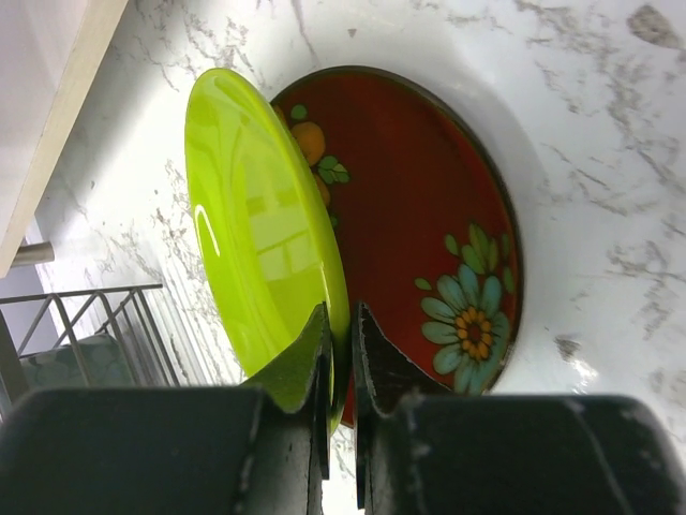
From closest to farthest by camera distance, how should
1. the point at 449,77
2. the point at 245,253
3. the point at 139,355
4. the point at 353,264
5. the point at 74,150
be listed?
1. the point at 449,77
2. the point at 353,264
3. the point at 245,253
4. the point at 139,355
5. the point at 74,150

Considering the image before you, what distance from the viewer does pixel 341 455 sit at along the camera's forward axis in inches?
3.65

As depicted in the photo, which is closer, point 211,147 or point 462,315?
point 462,315

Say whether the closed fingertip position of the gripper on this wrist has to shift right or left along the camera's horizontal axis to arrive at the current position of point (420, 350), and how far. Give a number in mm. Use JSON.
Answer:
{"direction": "right", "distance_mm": 32}

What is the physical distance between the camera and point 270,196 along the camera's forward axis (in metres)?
0.19

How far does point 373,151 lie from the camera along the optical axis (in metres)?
0.17

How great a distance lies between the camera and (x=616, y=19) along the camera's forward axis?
0.395ft

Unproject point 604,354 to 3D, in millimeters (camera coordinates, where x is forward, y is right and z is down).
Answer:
(140, 85, 32)

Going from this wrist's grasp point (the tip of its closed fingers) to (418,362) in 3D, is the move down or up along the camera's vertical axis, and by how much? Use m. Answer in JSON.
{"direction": "down", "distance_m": 0.025}

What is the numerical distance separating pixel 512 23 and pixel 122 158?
1.041 ft

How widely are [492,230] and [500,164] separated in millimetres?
26

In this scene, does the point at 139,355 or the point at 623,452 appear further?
the point at 139,355

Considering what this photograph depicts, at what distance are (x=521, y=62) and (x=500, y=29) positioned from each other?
0.01 m

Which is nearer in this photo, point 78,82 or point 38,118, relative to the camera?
point 78,82

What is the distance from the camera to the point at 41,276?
1.901ft

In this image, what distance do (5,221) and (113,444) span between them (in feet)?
1.50

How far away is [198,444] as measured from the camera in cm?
3.2

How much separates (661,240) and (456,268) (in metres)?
0.06

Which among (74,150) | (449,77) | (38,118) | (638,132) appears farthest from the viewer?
(74,150)

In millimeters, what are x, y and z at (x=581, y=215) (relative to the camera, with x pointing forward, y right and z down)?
(136, 76, -14)

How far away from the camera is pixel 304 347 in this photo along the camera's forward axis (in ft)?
0.33

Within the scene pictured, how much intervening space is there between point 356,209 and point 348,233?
0.039 ft

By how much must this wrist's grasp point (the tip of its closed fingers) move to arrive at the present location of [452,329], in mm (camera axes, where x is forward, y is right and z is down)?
(15, 42, 9)

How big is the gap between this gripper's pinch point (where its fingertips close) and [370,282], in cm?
4.2

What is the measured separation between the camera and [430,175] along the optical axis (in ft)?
0.51

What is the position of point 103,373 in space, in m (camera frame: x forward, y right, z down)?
(0.343, -0.203, 0.094)

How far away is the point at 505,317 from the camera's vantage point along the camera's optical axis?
139 millimetres
